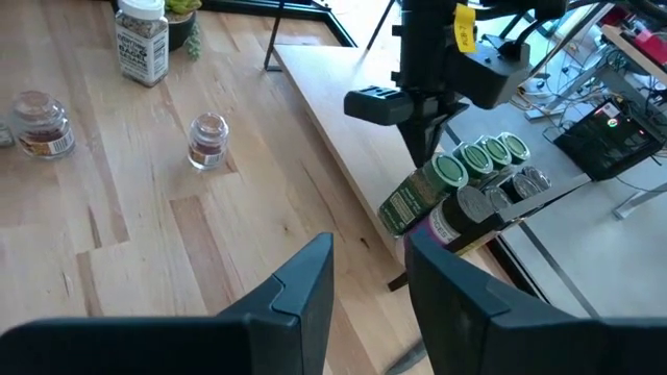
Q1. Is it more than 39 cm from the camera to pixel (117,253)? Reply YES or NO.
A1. NO

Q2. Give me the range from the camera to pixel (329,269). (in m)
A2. Around 0.086 m

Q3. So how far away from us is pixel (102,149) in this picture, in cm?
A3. Around 36.2 cm

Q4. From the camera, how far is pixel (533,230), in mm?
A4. Around 1978 mm

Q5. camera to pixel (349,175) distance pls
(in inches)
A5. Around 16.9 in

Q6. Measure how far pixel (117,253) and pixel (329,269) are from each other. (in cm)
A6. Around 30.7 cm

